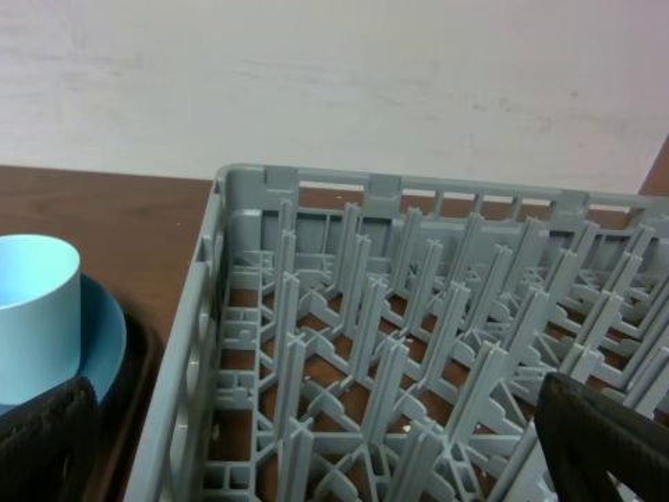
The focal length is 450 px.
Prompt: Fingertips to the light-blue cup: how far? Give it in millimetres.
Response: around 199 mm

